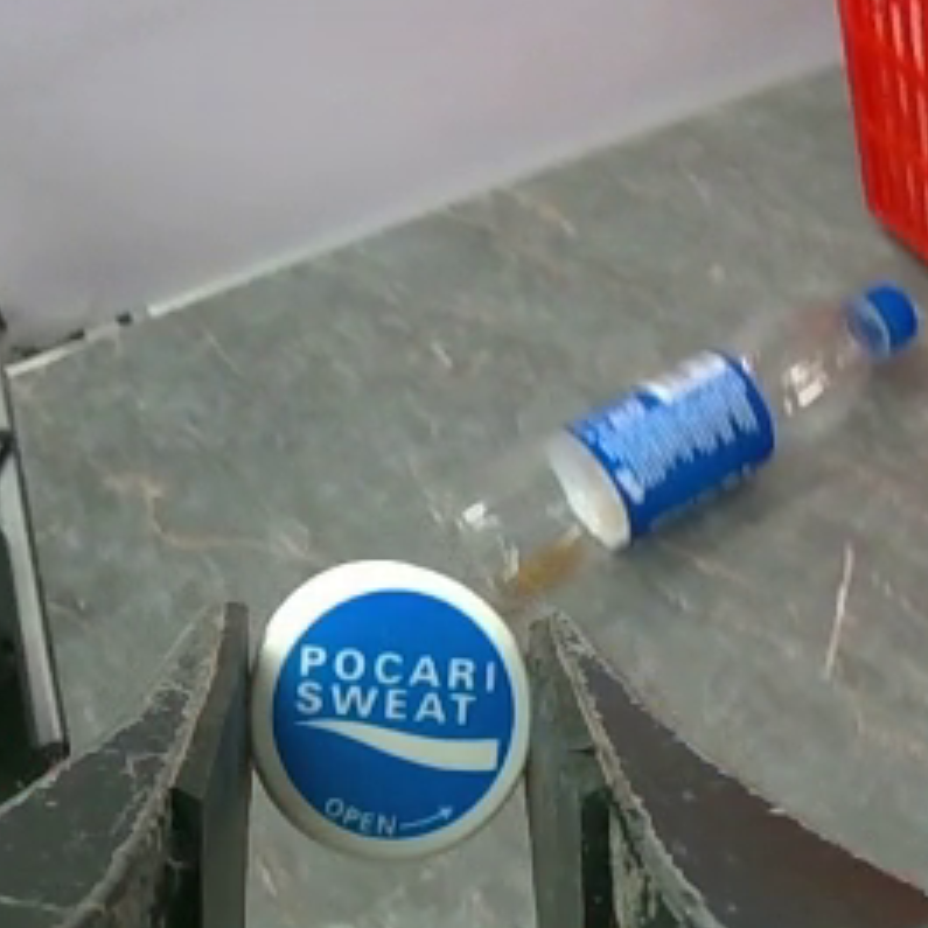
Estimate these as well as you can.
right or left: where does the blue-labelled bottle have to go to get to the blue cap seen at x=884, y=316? Right
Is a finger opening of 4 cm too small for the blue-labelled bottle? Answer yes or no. Yes
